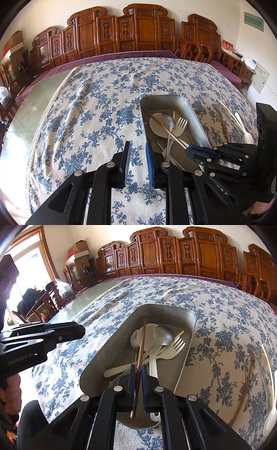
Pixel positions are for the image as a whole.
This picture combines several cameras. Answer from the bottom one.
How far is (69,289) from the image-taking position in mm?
1363

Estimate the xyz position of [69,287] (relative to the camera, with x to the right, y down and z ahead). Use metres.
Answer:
(-1.166, -0.919, 1.362)

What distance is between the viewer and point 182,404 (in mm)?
66

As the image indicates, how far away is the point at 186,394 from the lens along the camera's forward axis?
0.436 ft

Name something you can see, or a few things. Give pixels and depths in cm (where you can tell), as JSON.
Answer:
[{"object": "pale chopstick", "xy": [270, 370]}, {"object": "brown chopstick", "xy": [141, 344]}, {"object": "white spoon", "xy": [270, 420]}, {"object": "white fork", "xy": [173, 349], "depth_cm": 18.1}, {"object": "steel spoon", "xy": [164, 335], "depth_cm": 19.3}, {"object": "metal tray", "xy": [186, 335], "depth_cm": 20.5}]

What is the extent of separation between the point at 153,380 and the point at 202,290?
436 mm

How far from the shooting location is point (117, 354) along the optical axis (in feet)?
0.634

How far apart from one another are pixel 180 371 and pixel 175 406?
0.110m

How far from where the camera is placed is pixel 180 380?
5.91 inches

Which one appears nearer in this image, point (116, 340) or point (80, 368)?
point (116, 340)

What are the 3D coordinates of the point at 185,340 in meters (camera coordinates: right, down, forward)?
(0.096, -0.002, 0.198)

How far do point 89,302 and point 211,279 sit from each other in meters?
1.082

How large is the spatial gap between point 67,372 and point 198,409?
0.859 ft

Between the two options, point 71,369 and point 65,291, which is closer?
point 71,369

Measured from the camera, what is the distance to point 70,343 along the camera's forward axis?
0.285 m

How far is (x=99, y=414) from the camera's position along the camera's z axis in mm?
51

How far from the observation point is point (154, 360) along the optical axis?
0.530 feet

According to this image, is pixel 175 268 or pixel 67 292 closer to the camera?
pixel 175 268
